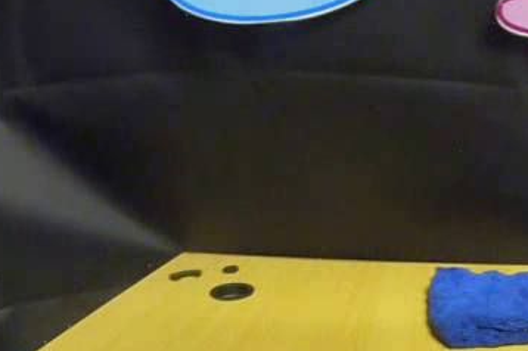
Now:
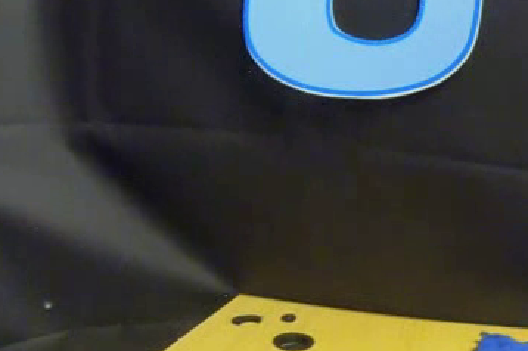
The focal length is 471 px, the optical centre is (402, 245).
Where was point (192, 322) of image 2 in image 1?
[130, 282]
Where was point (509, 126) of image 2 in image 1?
[443, 39]
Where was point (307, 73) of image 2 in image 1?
[223, 2]
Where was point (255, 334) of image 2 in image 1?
[193, 287]
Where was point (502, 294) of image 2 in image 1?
[459, 228]
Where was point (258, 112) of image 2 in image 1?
[179, 53]
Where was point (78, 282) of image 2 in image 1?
[19, 254]
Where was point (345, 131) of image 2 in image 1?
[268, 62]
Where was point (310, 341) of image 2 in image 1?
[250, 290]
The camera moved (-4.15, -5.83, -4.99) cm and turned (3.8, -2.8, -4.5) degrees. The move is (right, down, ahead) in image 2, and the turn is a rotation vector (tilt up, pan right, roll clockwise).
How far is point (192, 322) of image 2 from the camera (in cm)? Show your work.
Match in image 1: (130, 282)
Lens distortion: too large to triangulate
Depth ≈ 70.7 cm
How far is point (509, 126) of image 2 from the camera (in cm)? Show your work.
Match in image 1: (443, 39)
Lens distortion: too large to triangulate
Depth ≈ 53.6 cm
